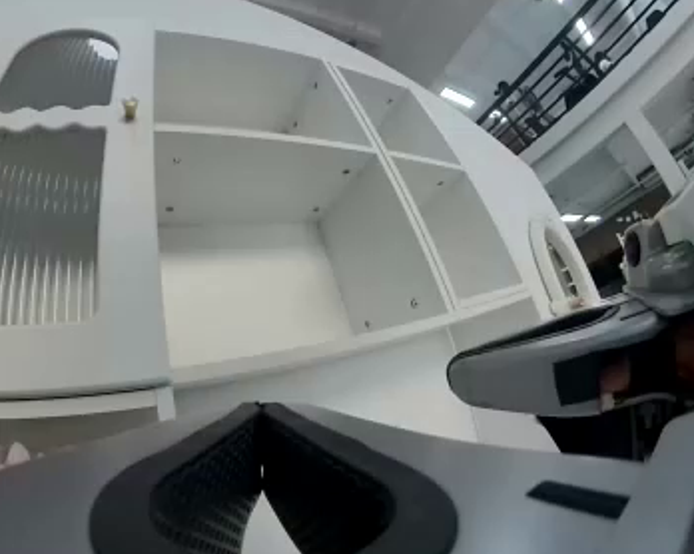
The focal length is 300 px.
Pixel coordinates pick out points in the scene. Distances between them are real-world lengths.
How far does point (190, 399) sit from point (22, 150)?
42.9 centimetres

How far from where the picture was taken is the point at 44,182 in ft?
0.674

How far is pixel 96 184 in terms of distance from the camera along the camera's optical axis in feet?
0.778

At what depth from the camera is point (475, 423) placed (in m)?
0.762

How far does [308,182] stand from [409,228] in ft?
0.670

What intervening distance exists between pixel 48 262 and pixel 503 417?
0.930 m

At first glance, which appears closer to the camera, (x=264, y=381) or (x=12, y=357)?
(x=12, y=357)

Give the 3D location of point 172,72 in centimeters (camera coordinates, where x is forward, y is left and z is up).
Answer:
(48.1, 34.4, 44.1)

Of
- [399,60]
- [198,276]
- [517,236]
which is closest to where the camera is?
[198,276]

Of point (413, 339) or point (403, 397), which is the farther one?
point (413, 339)

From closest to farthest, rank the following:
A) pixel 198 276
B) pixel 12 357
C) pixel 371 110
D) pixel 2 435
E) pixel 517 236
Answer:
1. pixel 12 357
2. pixel 2 435
3. pixel 198 276
4. pixel 371 110
5. pixel 517 236

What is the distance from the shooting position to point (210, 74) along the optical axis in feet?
1.738

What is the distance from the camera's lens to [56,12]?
0.525 m

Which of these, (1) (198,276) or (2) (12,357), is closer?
(2) (12,357)

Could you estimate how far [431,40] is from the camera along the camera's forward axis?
11.482ft

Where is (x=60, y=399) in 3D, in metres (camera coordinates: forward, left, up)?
(0.164, 0.222, -0.108)

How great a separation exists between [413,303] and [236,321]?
1.017 feet

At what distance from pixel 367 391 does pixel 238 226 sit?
1.431 feet

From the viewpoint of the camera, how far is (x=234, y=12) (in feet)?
3.366

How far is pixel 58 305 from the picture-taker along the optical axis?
0.612 feet

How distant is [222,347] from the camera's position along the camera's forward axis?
487 millimetres

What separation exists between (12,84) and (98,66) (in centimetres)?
13.5

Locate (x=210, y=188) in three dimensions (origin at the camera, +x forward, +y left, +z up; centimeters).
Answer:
(45.8, 22.6, 15.2)
